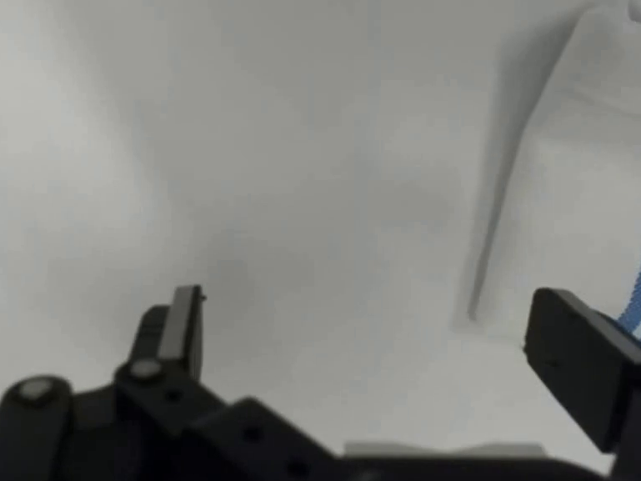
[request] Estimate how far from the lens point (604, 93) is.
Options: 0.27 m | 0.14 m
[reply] 0.27 m
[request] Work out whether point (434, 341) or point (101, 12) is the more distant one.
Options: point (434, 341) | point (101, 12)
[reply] point (434, 341)
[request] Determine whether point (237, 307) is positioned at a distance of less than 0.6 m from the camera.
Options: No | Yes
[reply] Yes
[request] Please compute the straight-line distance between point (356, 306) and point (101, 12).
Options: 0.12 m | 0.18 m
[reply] 0.18 m
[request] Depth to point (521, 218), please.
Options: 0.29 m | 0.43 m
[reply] 0.29 m
